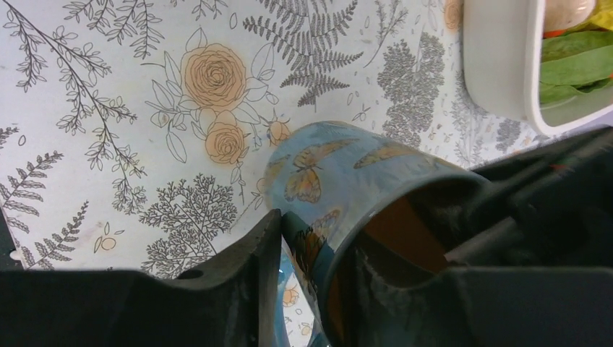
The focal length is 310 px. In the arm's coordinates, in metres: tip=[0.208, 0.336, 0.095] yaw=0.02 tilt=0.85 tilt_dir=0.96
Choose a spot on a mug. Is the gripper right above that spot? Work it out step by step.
Mug: pixel (354, 184)
Spot straight below the gripper: (242, 181)
Offset right in the picture ≈ 0.001 m
Offset up in the picture ≈ 0.021 m
Picture right, in the arm's axes = (cos(yaw), sin(yaw)) = (cos(0.02), sin(0.02)) = (1.000, 0.020)
Picture up, in the arm's axes = (-sin(yaw), cos(yaw)) = (-0.020, 1.000)
Move = offset right × picture right + offset up × picture up = 0.001 × (1.000, 0.020) + 0.021 × (-0.020, 1.000) = (0.001, 0.021) m
Goal = tip + move = (0.208, 0.336) + (0.001, 0.021) = (0.209, 0.357) m
Distance to move = √(0.001² + 0.021²) = 0.021 m
Lined up (within 0.02 m)? 0.021 ≥ 0.02, so no
